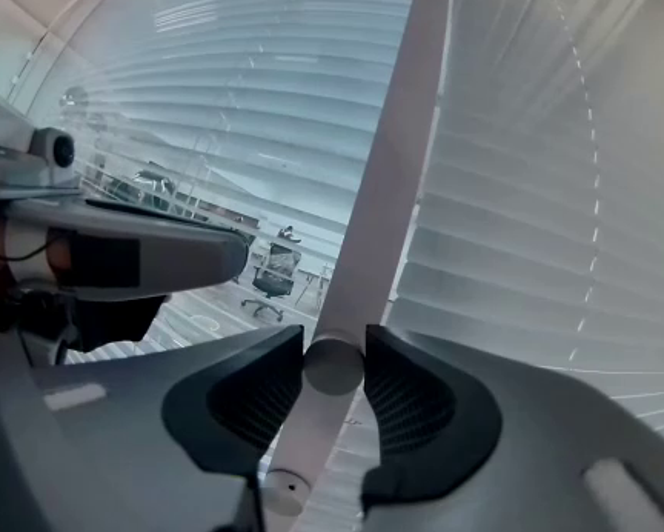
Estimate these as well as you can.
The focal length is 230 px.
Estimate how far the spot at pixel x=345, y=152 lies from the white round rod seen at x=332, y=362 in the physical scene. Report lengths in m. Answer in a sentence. The actual distance between the white round rod seen at x=332, y=362 and the spot at pixel x=345, y=152 is close to 0.160 m.
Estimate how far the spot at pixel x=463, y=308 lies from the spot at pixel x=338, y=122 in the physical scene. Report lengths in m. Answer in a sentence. The actual distance between the spot at pixel x=338, y=122 and the spot at pixel x=463, y=308 is close to 0.188 m.
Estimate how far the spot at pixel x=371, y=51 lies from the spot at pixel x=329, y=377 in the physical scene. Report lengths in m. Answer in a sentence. The actual distance between the spot at pixel x=329, y=377 and the spot at pixel x=371, y=51 is close to 0.287 m.
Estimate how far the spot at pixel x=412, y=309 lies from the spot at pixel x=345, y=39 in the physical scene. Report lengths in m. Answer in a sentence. The actual distance between the spot at pixel x=345, y=39 and the spot at pixel x=412, y=309 is close to 0.285 m.
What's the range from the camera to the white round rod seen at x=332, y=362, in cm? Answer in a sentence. Relative to the camera, the white round rod seen at x=332, y=362 sits at a depth of 11.6 cm.
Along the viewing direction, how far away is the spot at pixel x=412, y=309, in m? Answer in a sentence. The z-distance from the camera to the spot at pixel x=412, y=309 is 0.171 m.
